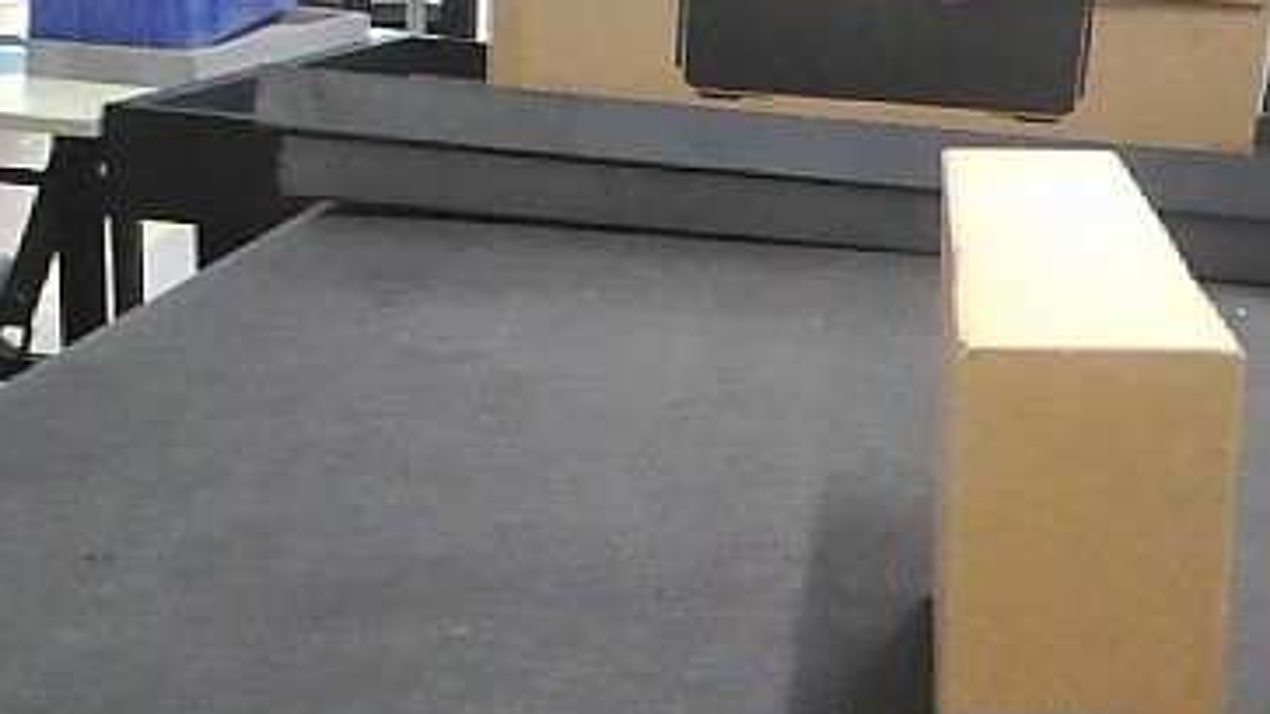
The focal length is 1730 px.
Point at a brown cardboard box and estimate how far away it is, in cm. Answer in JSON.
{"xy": [1089, 383], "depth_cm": 32.8}
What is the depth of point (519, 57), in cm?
105.0
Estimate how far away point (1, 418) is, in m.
0.683
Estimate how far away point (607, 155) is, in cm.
103.5
